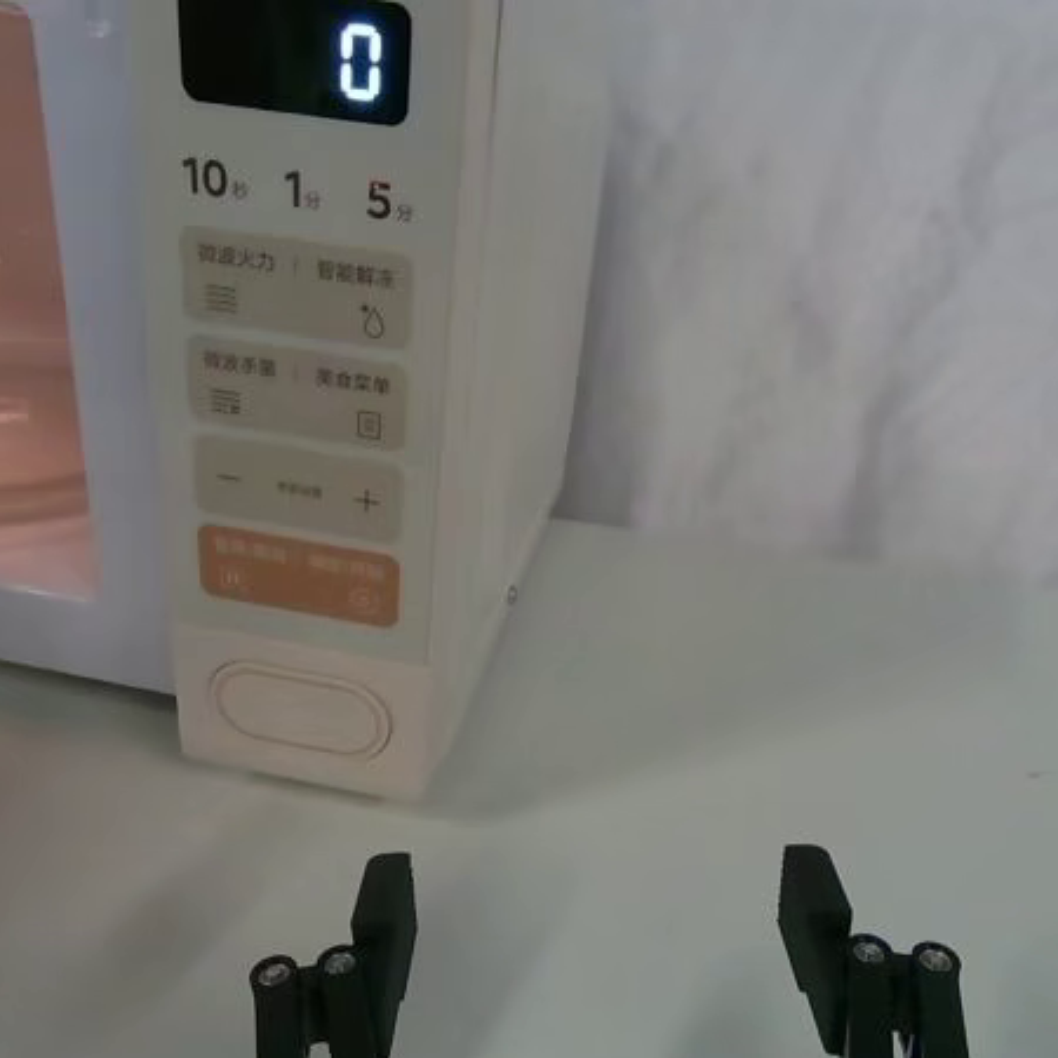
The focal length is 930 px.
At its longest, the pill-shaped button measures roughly 6 cm.
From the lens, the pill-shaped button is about 28 cm away.
